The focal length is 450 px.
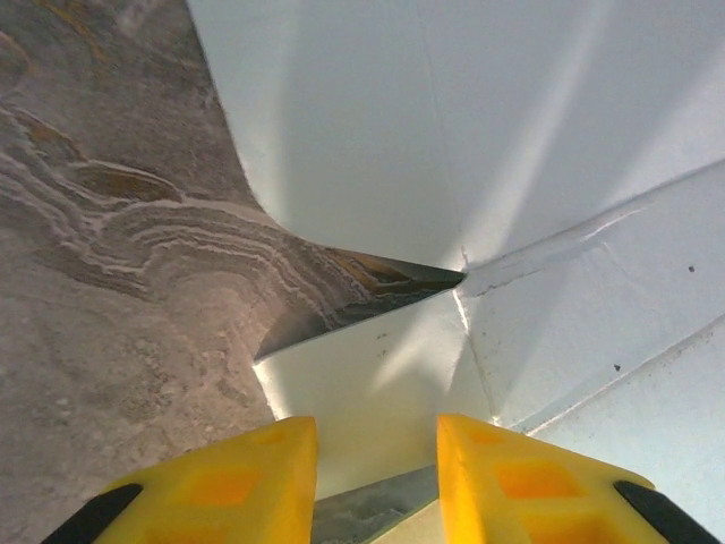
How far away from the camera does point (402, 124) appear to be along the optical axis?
0.315 ft

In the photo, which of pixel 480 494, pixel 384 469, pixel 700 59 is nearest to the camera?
pixel 480 494

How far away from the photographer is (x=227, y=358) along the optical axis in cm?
9.0

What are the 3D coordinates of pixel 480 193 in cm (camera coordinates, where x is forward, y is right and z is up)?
(10.9, 2.8, 1.9)

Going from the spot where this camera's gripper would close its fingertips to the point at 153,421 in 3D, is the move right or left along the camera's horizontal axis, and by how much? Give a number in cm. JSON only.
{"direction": "left", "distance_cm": 4.3}

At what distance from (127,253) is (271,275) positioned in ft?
0.09

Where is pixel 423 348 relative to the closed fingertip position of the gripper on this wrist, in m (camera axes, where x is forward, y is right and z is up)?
(0.017, 0.012, 0.016)

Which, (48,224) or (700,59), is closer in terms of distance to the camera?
(48,224)

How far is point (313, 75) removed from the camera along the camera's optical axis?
0.281ft

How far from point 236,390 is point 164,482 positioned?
0.03 metres

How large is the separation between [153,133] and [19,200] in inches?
0.91

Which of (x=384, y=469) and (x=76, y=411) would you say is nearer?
(x=76, y=411)

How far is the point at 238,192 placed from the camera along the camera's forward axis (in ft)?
0.28

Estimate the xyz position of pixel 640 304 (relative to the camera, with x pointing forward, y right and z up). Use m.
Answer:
(0.148, 0.091, -0.011)

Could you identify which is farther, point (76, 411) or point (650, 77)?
point (650, 77)

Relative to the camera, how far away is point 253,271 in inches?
3.49

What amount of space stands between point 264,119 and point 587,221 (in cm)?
9.6

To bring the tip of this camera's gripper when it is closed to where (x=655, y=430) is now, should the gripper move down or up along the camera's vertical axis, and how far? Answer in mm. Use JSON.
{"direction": "down", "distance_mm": 23}

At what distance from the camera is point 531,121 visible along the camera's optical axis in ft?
0.37

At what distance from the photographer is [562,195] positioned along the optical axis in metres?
0.12

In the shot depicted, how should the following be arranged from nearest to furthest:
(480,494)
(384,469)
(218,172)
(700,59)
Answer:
(480,494) → (218,172) → (384,469) → (700,59)

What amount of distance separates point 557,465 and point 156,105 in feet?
0.29

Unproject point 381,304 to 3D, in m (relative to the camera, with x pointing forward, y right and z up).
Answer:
(0.103, 0.003, -0.007)

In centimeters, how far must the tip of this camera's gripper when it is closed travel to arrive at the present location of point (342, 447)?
1.5

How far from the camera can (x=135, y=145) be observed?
0.08m

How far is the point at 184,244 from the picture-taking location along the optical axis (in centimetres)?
8.2
